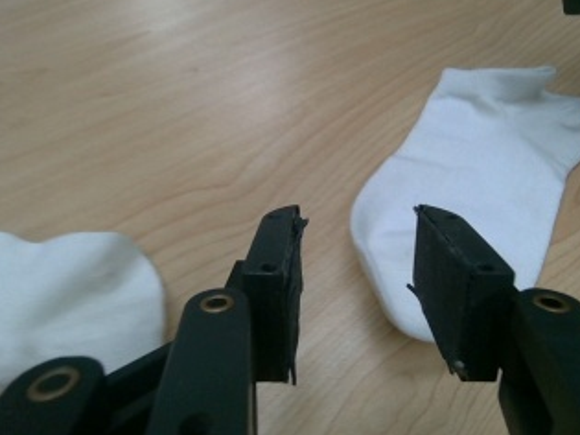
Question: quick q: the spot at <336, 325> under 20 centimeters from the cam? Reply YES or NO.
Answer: YES

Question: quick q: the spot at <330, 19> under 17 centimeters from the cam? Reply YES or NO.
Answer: NO

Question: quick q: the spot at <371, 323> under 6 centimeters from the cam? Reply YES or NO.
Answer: NO

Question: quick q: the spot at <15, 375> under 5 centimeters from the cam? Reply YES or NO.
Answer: NO

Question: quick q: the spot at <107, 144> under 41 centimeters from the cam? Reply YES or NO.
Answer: YES

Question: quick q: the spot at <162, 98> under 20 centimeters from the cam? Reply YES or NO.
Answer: NO

